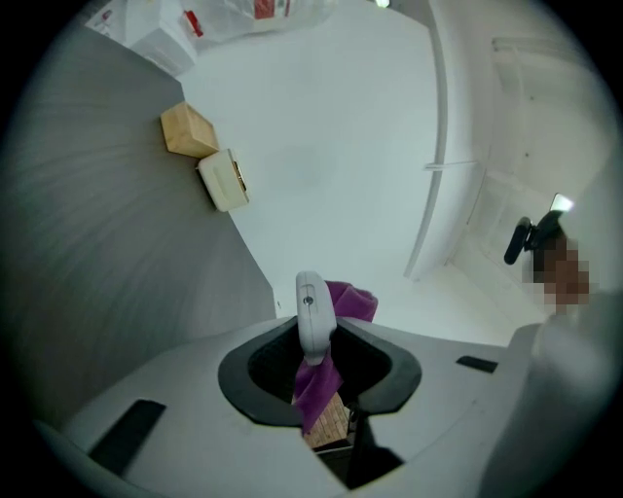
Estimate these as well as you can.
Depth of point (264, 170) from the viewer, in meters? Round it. 0.57
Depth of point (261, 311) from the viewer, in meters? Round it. 0.63
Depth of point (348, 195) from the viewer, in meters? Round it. 0.77
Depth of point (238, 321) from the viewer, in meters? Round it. 0.40
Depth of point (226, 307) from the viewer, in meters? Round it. 0.37
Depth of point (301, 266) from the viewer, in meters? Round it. 0.97
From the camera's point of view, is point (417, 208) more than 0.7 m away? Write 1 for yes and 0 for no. 1
